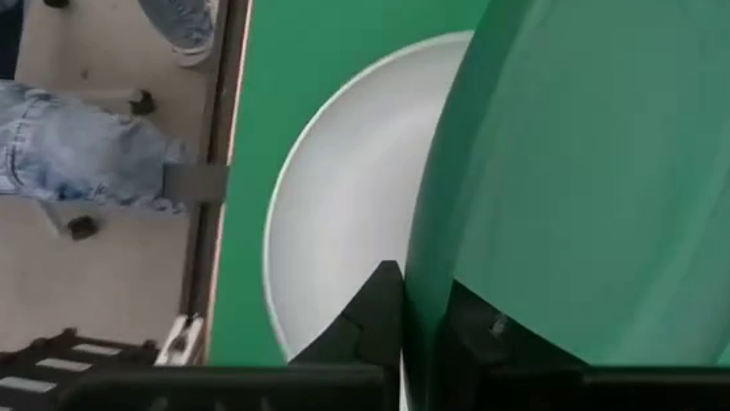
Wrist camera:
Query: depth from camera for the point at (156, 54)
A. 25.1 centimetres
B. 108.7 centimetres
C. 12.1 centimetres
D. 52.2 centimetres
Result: B. 108.7 centimetres
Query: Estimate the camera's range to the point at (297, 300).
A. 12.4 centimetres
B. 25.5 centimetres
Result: B. 25.5 centimetres
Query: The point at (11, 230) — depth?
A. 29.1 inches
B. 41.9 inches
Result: B. 41.9 inches
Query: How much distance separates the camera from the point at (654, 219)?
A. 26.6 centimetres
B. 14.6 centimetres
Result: B. 14.6 centimetres
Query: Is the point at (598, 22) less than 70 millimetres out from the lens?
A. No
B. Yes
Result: A. No
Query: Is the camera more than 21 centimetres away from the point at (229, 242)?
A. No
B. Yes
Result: B. Yes
